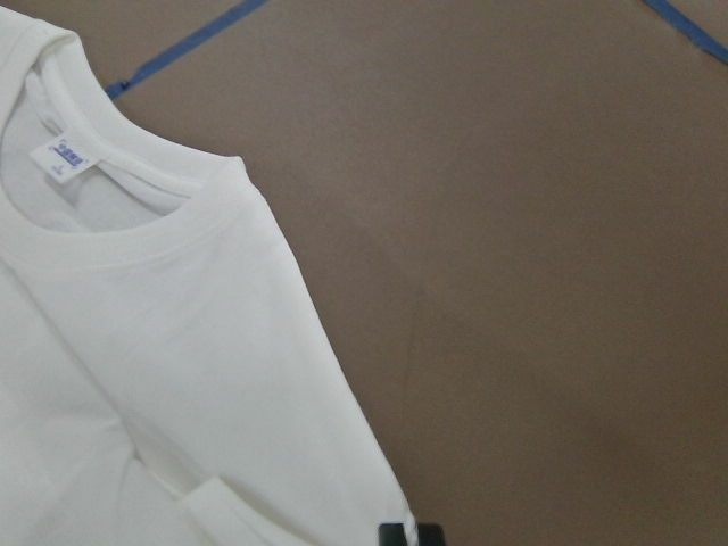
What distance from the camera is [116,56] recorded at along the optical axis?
1.031 feet

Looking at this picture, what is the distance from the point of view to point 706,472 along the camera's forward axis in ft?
0.724

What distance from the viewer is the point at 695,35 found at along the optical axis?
0.937 feet

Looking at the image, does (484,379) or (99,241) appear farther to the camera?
(99,241)

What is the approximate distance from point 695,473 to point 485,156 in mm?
173

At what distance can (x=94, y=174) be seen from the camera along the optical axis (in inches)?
11.16

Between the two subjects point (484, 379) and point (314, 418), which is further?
point (484, 379)

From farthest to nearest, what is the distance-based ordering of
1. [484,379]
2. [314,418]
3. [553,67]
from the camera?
[553,67] → [484,379] → [314,418]

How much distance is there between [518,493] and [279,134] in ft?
0.699

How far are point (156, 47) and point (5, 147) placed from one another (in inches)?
4.05

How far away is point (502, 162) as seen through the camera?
272mm

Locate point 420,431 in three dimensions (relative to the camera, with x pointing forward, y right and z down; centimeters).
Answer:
(23.4, 2.4, 7.1)

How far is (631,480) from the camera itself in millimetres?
222

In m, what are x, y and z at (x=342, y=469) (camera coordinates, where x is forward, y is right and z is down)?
(0.207, -0.009, 0.078)

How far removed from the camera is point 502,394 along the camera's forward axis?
237 millimetres

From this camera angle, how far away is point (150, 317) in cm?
24.9

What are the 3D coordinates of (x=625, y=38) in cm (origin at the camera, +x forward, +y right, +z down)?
(28.9, 14.3, -12.8)

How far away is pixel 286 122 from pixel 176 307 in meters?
0.117

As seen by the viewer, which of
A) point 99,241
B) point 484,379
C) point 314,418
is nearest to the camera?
point 314,418

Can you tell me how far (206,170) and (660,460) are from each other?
253 mm

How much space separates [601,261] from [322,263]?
135 millimetres

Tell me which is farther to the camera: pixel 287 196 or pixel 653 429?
pixel 287 196

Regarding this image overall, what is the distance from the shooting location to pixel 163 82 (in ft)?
1.002
